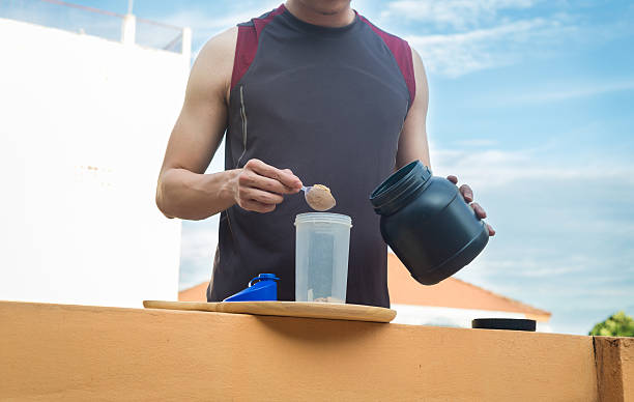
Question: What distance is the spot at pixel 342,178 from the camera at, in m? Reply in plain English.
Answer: The spot at pixel 342,178 has a depth from the camera of 2.153 m.

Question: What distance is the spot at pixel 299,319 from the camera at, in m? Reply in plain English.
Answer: The spot at pixel 299,319 has a depth from the camera of 1.622 m.

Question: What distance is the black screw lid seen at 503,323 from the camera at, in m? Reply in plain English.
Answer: The black screw lid seen at 503,323 has a depth from the camera of 1.794 m.

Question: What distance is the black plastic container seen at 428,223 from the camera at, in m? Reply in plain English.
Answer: The black plastic container seen at 428,223 has a depth from the camera of 1.781 m.

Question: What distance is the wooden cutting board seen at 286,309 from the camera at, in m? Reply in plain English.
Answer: The wooden cutting board seen at 286,309 has a depth from the camera of 1.587 m.

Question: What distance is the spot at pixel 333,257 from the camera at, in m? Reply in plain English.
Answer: The spot at pixel 333,257 has a depth from the camera of 1.806 m.

